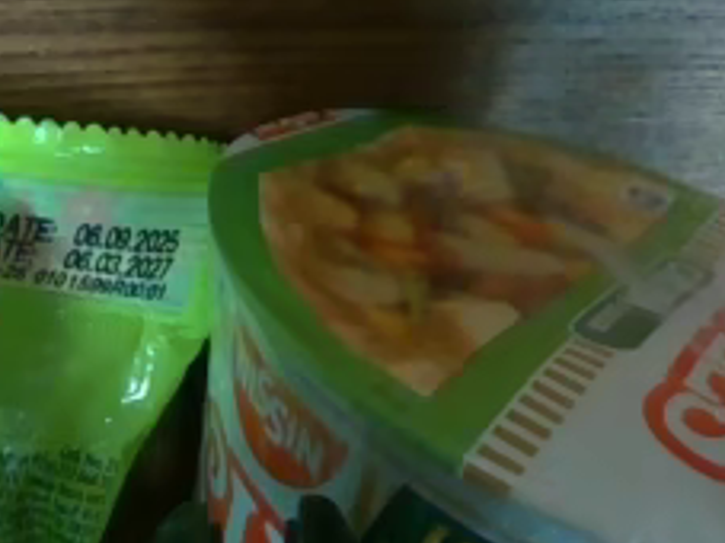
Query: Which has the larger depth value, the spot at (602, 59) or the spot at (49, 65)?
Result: The spot at (602, 59)
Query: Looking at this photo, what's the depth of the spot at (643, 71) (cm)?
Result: 18.3 centimeters
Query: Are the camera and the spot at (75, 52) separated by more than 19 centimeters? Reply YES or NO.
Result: NO
